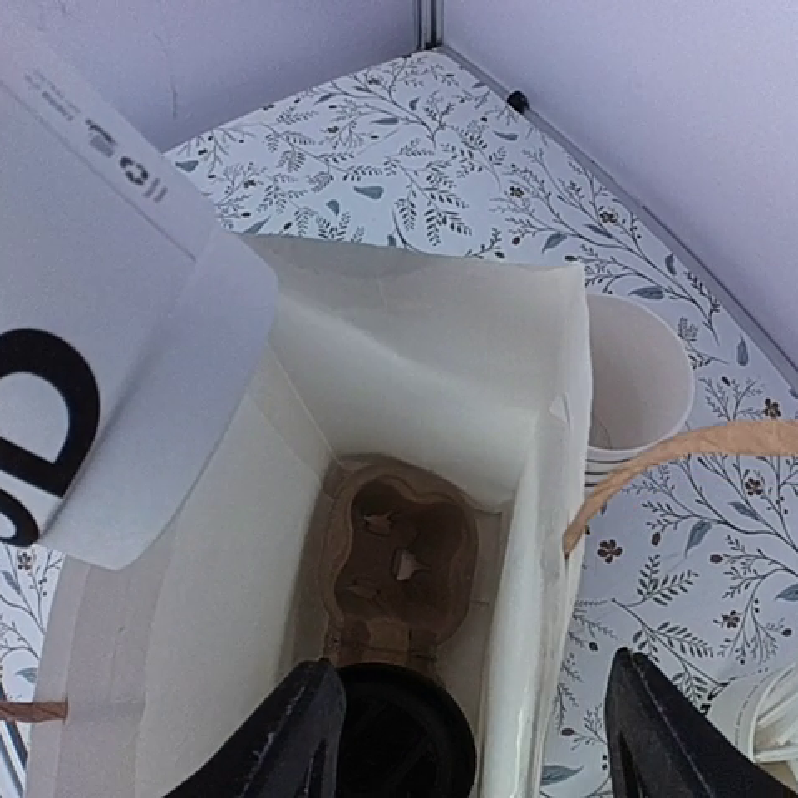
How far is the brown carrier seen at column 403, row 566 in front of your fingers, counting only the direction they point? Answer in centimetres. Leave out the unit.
20.7
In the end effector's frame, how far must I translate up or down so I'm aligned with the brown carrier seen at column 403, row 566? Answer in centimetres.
down by 15.9
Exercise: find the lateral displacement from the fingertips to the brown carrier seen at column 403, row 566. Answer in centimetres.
left by 3.8
